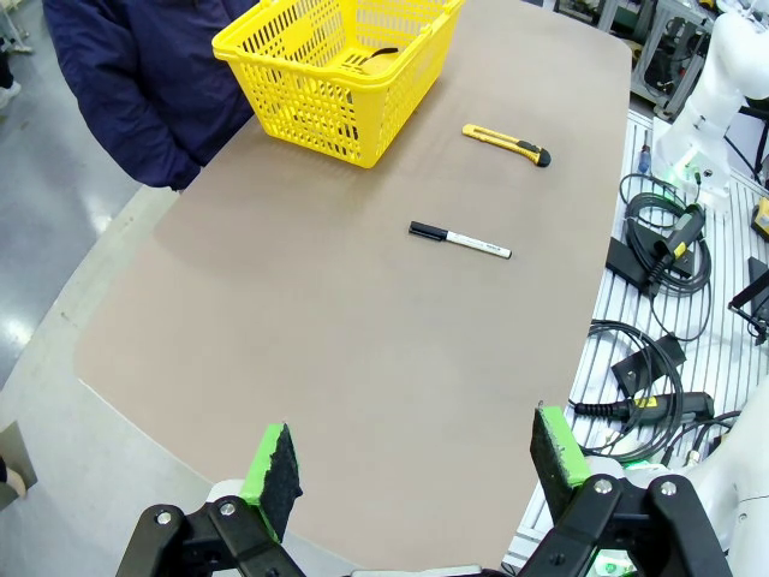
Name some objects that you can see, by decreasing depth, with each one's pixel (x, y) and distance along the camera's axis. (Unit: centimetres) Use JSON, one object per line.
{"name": "yellow utility knife", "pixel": [538, 155], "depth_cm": 62.0}
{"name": "yellow plastic basket", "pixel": [337, 78], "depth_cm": 43.1}

